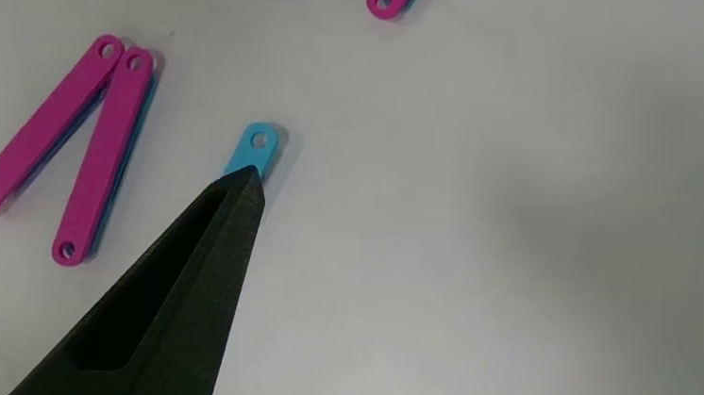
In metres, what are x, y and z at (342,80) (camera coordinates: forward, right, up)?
(0.352, -0.004, 0.066)

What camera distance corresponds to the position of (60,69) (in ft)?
1.314

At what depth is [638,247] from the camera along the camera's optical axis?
0.295 metres

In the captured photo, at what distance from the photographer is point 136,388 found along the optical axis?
3.16 inches

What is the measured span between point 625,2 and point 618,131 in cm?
7.3

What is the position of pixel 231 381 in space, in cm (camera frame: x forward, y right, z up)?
(34.1, -6.3, -9.9)

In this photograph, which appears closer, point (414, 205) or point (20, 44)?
point (414, 205)

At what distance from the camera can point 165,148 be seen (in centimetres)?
37.4

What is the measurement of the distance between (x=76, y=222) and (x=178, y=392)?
0.994 ft

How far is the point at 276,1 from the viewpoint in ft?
1.217

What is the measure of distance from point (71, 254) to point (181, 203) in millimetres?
68

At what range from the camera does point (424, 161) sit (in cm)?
33.2

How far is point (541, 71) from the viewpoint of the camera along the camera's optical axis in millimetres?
324

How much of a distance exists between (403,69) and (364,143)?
4.7 centimetres

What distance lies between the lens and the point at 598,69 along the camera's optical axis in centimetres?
31.6

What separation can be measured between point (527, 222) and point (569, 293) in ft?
0.141

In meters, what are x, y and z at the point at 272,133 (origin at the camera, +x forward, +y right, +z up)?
(0.344, -0.041, 0.035)

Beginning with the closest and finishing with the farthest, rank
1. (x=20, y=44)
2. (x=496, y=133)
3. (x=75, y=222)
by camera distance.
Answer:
1. (x=496, y=133)
2. (x=75, y=222)
3. (x=20, y=44)

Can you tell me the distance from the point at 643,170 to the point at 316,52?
0.192 meters

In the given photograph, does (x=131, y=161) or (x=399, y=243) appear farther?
(x=131, y=161)

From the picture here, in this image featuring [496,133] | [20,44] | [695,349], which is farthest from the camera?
[20,44]

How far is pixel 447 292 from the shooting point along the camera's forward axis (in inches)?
12.48

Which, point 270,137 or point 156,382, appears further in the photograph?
point 270,137
